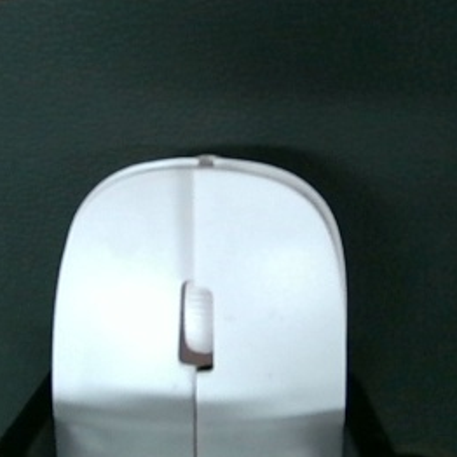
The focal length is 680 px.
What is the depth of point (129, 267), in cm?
12.5
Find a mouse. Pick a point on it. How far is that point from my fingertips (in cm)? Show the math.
Where the fingertips would meet: at (203, 427), depth ≈ 16.4 cm
Mouse: at (199, 339), depth ≈ 12.5 cm
Ahead = object depth − fingertip depth = 12.5 − 16.4 = -3.9 cm
Right of the fingertips ≈ 0.2 cm
Down from the fingertips ≈ -3.1 cm
Total distance = √(ahead² + right² + down²) = √((-3.9)² + 0.2² + (-3.1)²) = 5.0 cm
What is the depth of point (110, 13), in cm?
14.2
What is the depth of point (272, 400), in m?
0.126
